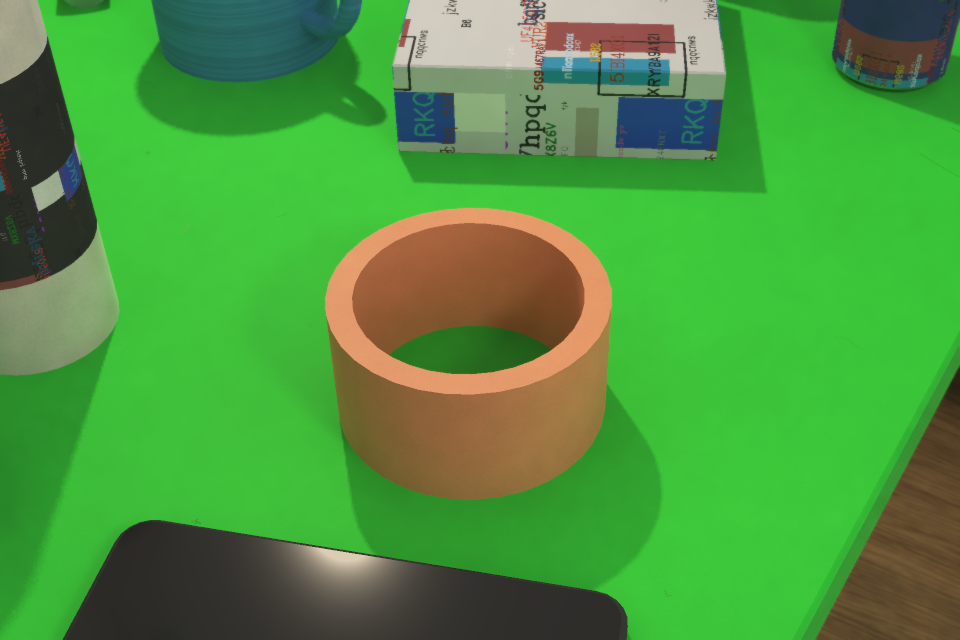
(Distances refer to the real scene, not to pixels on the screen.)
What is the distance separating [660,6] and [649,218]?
107 millimetres

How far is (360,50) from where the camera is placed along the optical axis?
2.091ft

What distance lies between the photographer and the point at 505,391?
0.390 m

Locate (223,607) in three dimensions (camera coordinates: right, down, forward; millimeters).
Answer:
(-75, 84, 380)

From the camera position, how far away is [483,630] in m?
0.373

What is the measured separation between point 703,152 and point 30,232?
28.0cm

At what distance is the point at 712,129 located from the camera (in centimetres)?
55.0

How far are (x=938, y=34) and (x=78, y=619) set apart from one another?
43.5cm

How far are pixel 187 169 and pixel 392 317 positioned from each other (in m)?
0.153

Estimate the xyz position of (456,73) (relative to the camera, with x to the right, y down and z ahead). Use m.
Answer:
(-0.010, -0.103, 0.541)

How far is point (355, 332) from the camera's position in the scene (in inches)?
16.15

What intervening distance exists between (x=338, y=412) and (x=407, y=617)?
9.6 cm

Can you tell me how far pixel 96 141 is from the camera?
22.89 inches

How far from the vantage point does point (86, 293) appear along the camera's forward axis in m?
0.464

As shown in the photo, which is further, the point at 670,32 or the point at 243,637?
the point at 670,32

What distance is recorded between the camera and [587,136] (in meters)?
0.557

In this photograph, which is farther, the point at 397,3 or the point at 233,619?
the point at 397,3

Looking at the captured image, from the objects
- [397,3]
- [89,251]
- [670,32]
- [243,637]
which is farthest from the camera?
[397,3]

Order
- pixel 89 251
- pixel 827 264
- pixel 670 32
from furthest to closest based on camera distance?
1. pixel 670 32
2. pixel 827 264
3. pixel 89 251

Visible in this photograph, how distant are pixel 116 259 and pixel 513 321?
164 mm

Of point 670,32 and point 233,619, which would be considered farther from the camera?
point 670,32

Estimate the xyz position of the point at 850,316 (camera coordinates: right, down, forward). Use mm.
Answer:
(138, -1, 483)

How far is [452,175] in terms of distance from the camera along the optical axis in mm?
556
